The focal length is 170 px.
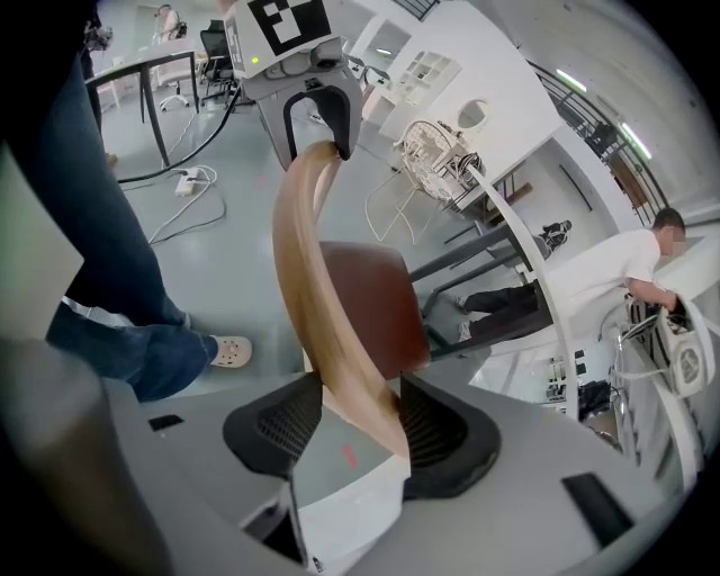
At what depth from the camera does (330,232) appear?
101.3cm

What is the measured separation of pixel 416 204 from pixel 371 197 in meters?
0.657

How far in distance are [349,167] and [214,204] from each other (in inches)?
49.36

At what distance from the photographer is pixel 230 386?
1.653 feet

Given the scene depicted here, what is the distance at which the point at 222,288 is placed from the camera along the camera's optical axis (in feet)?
2.007

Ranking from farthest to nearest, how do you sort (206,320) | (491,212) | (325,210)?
(491,212) → (325,210) → (206,320)

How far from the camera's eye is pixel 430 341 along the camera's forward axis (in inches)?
39.91

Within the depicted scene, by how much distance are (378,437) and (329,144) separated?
302 mm

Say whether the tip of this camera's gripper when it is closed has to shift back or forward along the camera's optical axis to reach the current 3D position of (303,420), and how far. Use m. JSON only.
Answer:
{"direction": "back", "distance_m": 0.026}

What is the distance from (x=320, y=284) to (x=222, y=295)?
29.71 inches

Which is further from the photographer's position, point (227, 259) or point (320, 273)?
point (227, 259)

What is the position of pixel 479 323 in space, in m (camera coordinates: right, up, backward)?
(0.834, -0.242, -1.030)

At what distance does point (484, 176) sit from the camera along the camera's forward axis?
180.3 cm

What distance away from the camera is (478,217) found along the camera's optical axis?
115.46 inches

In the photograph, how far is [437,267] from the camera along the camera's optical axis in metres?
0.721

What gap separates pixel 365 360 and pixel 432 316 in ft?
3.801

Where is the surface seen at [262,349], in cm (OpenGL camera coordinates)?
(-39.9, -24.8, -61.6)

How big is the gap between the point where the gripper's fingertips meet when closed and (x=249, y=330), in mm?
689

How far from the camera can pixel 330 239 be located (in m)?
0.991

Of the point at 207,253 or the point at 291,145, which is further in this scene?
the point at 207,253

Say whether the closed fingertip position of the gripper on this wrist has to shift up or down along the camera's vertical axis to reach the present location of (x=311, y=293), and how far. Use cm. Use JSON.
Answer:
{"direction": "up", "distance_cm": 5.0}

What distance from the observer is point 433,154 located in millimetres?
2030

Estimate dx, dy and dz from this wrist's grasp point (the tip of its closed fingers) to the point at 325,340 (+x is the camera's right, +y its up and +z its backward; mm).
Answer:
(-14, 22, 7)

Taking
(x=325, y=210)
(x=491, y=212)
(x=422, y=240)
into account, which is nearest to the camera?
(x=325, y=210)

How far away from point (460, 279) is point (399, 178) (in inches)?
61.45

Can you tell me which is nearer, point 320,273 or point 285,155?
point 320,273

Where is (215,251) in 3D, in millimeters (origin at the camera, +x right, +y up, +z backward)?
(-673, 174, -638)
